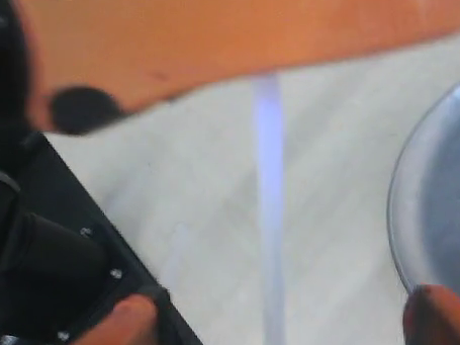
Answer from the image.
Q1. What is the remaining forward travel for the fingers to reach the stick at pixel (270, 222)?
A1. 29.1 centimeters

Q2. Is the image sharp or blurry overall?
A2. Blurry, soft focus

Q3. How far must I translate sideways so my jaws align with the stick at pixel (270, 222)?
A3. 2.0 centimeters left

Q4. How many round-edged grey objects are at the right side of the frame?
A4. There is one round-edged grey object at the right.

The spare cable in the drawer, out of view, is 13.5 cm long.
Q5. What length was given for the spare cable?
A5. The spare cable is 13.5 cm long.

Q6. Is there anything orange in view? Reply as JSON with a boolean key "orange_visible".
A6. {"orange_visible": true}

